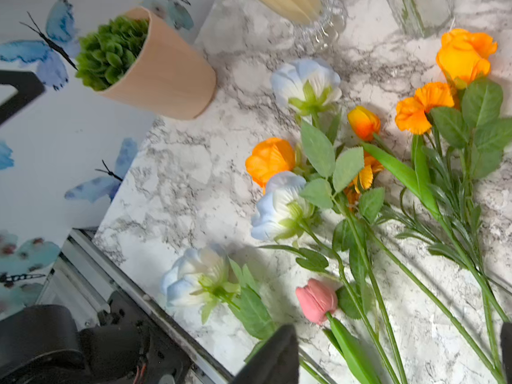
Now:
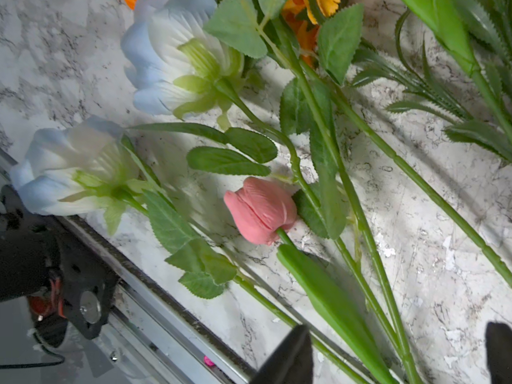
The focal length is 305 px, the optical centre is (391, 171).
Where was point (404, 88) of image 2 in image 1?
[404, 225]
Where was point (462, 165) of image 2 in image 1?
[438, 269]
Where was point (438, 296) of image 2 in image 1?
[428, 357]
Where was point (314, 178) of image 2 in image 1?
[350, 278]
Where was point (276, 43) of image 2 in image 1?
[338, 203]
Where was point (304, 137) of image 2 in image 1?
[345, 253]
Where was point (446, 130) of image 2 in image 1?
[428, 249]
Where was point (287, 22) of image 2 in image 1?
[343, 191]
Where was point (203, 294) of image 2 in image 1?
hidden
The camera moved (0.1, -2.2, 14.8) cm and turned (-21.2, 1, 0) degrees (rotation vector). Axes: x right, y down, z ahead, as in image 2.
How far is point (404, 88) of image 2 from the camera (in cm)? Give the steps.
Match in image 1: (404, 225)
Lens distortion: small, but non-square pixels can throw off triangulation
Depth: about 19.0 cm
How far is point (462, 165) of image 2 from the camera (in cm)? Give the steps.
Match in image 1: (438, 269)
Lens distortion: small, but non-square pixels can throw off triangulation
Depth: about 17.9 cm
